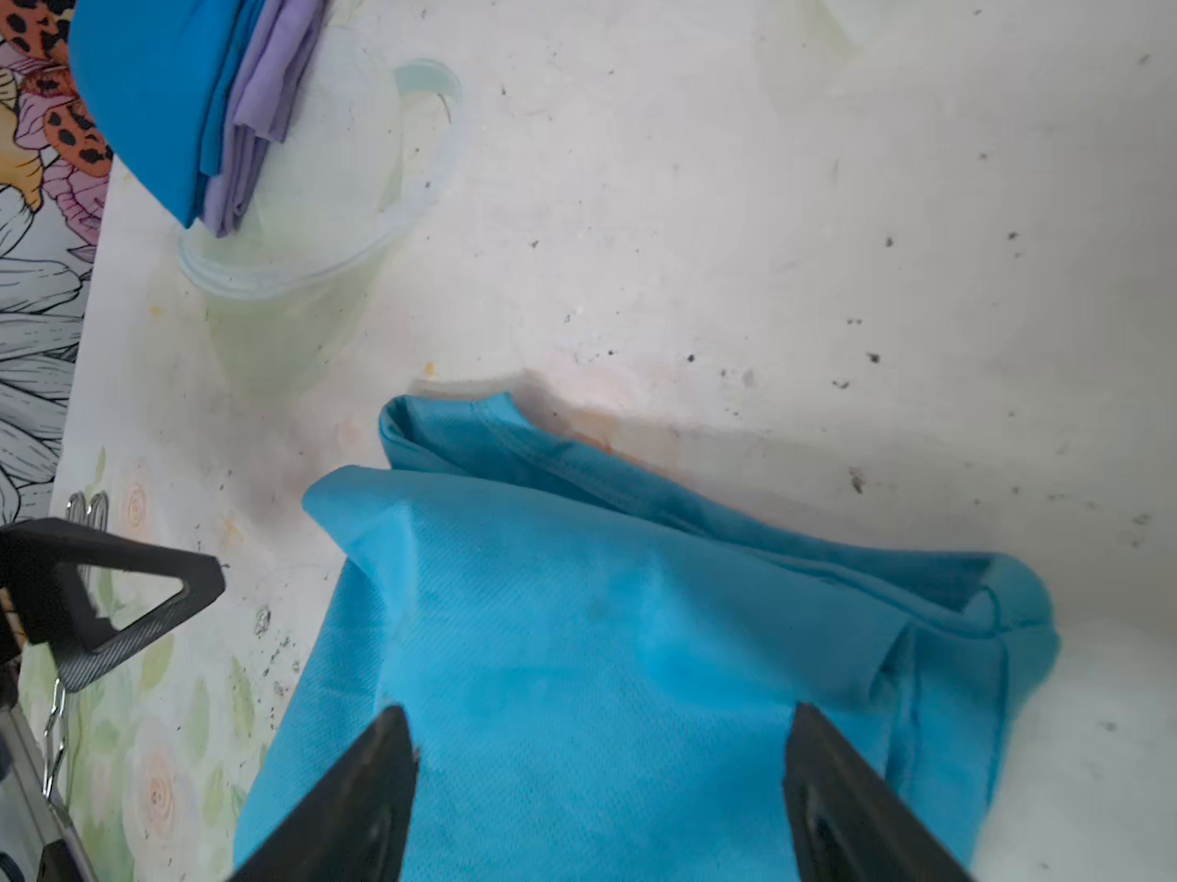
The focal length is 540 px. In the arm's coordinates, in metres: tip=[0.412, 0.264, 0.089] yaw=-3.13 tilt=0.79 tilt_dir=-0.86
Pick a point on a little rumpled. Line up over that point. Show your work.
Little rumpled: at (635, 667)
Spot straight below the gripper: (686, 668)
Error right in the image ≈ -0.017 m
Error up in the image ≈ -0.004 m
Image right, in the arm's axes = (cos(yaw), sin(yaw)) = (cos(-3.13), sin(-3.13)) = (-1.000, -0.012)
Image up, in the arm's axes = (-sin(yaw), cos(yaw)) = (0.012, -1.000)
Move = error right · image right + error up · image up = -0.017 · (-1.000, -0.012) + (-0.004) · (0.012, -1.000) = (0.017, 0.004) m
Goal = tip + move = (0.412, 0.264) + (0.017, 0.004) = (0.429, 0.268) m
Length of the move = √(0.017² + 0.004²) = 0.017 m
Lined up to begin with (within 0.02 m)? 0.017 < 0.02, so yes
